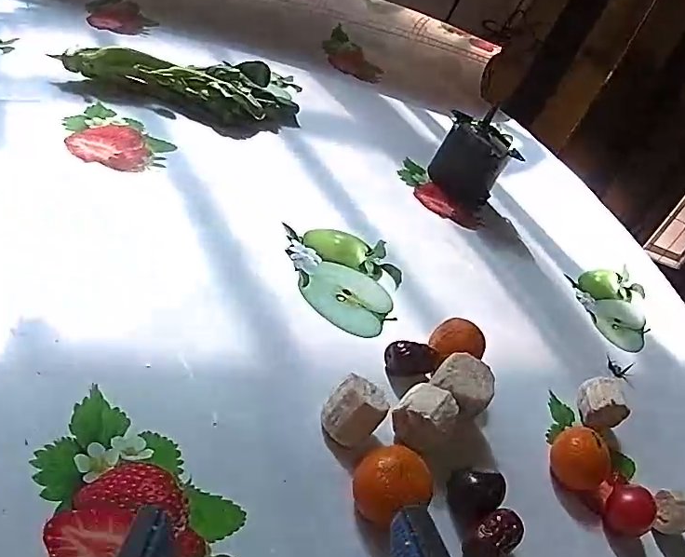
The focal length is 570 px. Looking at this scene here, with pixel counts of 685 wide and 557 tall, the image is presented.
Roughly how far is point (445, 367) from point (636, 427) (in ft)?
0.635

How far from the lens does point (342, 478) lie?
0.231m

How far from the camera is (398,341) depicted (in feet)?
0.950

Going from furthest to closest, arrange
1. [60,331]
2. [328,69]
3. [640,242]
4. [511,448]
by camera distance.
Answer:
[640,242], [328,69], [511,448], [60,331]

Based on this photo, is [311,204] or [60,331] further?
[311,204]

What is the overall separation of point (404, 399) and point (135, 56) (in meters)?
0.324

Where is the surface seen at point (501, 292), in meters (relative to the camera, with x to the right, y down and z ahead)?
(0.114, 0.008, 0.402)

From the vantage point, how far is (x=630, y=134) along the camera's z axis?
1.379 meters

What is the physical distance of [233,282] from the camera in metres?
0.291

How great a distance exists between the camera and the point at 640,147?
1.425m

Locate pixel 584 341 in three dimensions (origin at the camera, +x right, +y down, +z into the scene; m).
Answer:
(0.184, 0.042, 0.407)

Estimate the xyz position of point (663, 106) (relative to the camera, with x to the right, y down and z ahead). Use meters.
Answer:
(0.871, -0.494, 1.336)

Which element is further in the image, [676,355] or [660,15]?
[660,15]

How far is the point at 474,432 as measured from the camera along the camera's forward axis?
0.937 feet

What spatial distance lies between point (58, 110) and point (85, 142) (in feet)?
0.155

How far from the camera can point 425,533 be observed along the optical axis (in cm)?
9.9

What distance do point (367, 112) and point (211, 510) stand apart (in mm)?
444

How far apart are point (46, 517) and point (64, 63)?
1.130 ft

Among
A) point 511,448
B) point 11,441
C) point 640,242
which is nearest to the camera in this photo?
point 11,441

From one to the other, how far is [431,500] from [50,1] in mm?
581

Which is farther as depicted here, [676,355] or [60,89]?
[676,355]

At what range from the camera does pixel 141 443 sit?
0.203m

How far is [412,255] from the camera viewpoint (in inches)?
15.21
